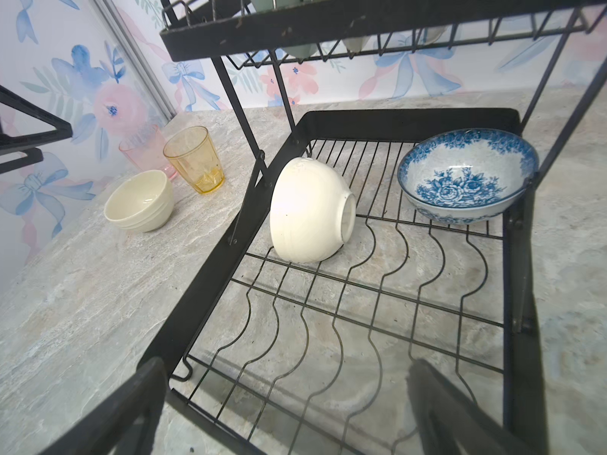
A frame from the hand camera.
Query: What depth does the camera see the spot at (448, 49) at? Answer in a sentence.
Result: The camera sees the spot at (448, 49) at a depth of 18.5in.
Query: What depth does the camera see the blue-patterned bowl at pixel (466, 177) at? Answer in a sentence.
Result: The camera sees the blue-patterned bowl at pixel (466, 177) at a depth of 12.0in.
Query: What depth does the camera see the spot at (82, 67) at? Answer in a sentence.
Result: The camera sees the spot at (82, 67) at a depth of 22.5in.
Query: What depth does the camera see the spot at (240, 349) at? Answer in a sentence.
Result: The camera sees the spot at (240, 349) at a depth of 11.2in.
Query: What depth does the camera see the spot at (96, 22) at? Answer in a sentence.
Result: The camera sees the spot at (96, 22) at a depth of 23.3in.
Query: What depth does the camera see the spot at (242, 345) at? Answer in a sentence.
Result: The camera sees the spot at (242, 345) at a depth of 11.2in.
